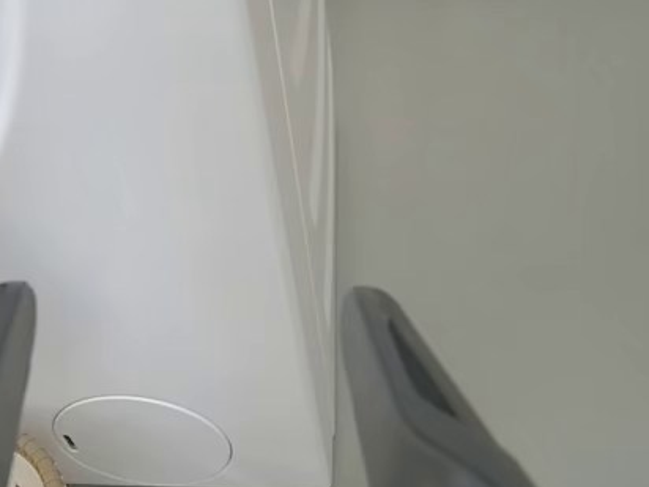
point (x=136, y=300) camera range: 34 cm
point (x=309, y=254) camera range: 35 cm
point (x=92, y=445) camera range: 45 cm
point (x=315, y=281) camera range: 38 cm
